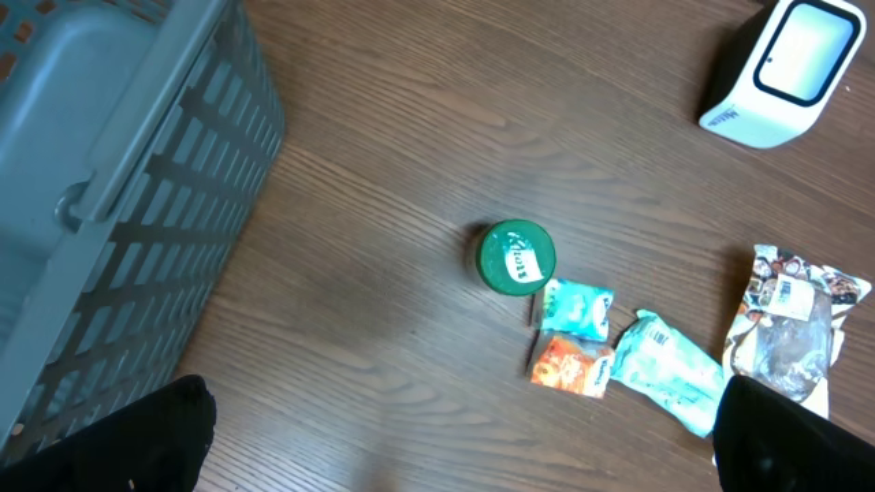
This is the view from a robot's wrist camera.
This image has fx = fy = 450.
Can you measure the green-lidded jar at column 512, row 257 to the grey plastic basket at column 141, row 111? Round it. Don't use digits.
twenty-seven centimetres
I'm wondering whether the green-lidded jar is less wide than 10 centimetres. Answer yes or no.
yes
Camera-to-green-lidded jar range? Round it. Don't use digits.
thirty-seven centimetres
